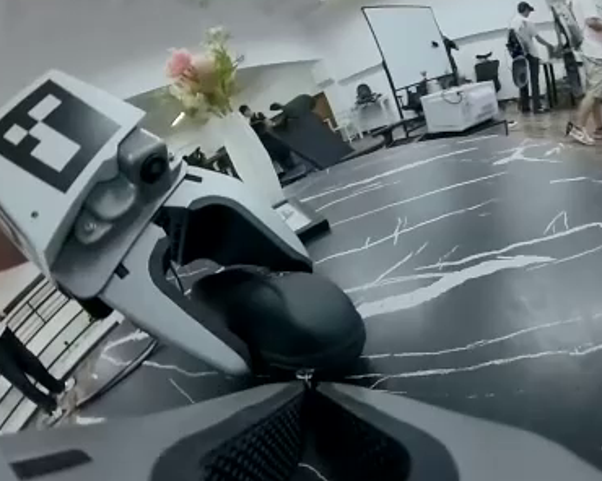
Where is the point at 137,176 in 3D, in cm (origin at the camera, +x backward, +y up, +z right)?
(-11.6, 3.5, -8.6)

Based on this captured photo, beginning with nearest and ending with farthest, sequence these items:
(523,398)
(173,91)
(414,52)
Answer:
1. (523,398)
2. (173,91)
3. (414,52)

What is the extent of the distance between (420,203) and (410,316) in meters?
0.174

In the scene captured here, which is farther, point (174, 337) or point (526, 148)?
point (526, 148)

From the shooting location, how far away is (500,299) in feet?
0.415

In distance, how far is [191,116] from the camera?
41.1 centimetres

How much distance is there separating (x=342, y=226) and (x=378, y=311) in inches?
6.38

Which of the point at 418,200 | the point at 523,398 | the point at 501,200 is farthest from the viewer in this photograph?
the point at 418,200

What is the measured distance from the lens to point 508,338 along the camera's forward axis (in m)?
0.104

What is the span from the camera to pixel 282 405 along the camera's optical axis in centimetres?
8.5

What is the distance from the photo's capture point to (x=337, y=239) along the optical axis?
0.290 m

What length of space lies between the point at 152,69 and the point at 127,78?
0.357 meters

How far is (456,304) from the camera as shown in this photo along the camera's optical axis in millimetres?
141

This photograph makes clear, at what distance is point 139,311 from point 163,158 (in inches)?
3.21

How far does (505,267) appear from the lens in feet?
0.475

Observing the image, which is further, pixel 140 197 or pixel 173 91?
pixel 173 91

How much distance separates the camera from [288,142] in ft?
4.552

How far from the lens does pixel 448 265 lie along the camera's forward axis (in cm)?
17.4

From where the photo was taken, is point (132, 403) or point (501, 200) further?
point (501, 200)

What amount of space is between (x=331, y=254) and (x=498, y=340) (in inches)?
7.22

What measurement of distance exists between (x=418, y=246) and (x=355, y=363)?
127 mm

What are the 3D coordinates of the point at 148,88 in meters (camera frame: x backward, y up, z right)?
(-2.594, 1.923, -1.897)

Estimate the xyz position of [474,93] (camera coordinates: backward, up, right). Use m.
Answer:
(-1.165, 0.908, 1.007)
